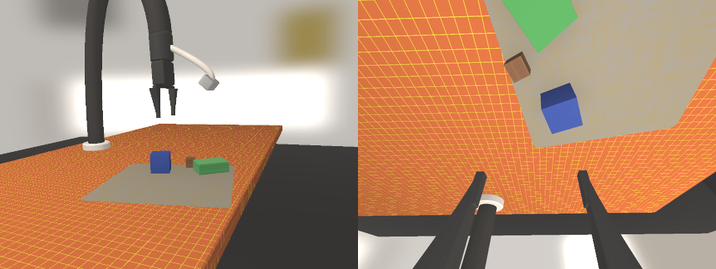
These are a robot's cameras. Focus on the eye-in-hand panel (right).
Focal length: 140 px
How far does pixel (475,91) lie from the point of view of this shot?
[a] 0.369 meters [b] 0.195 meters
b

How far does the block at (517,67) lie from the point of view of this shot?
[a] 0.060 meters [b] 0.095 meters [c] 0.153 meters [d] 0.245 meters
c

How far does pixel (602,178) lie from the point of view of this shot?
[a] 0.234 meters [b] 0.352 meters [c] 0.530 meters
b

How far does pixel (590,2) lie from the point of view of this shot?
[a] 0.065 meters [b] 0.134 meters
b

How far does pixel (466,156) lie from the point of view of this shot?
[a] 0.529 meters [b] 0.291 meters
b

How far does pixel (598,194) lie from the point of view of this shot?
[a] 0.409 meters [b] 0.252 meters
a

